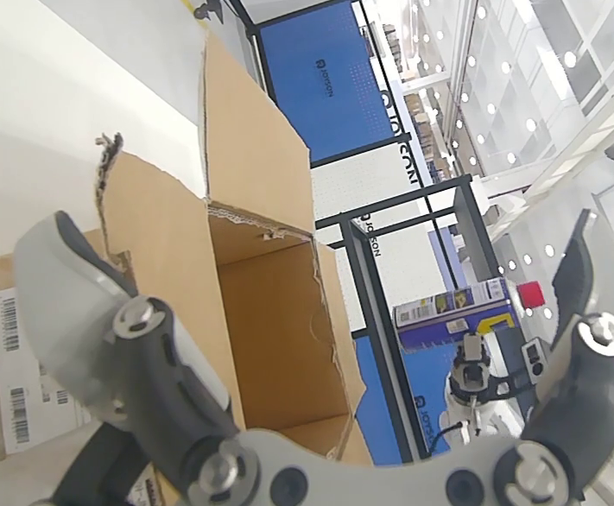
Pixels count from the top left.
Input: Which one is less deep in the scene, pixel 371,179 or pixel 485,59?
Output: Pixel 371,179
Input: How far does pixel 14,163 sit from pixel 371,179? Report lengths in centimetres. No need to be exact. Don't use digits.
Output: Two hundred ninety-five centimetres
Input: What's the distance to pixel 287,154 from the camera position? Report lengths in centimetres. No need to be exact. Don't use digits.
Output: Forty-five centimetres
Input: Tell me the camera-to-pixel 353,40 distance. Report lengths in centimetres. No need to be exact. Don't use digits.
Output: Three hundred thirty-five centimetres
